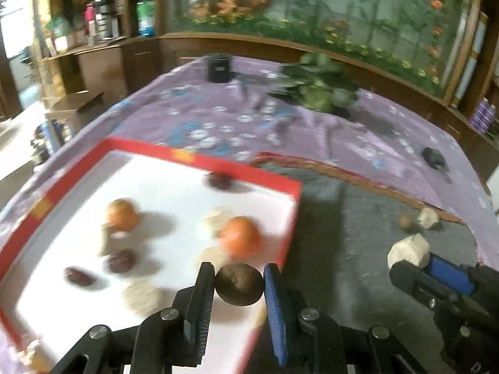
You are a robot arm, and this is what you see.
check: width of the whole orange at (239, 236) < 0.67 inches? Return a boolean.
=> False
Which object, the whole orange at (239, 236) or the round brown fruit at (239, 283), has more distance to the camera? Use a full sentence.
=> Given the whole orange at (239, 236) and the round brown fruit at (239, 283), the farther one from the lens is the whole orange.
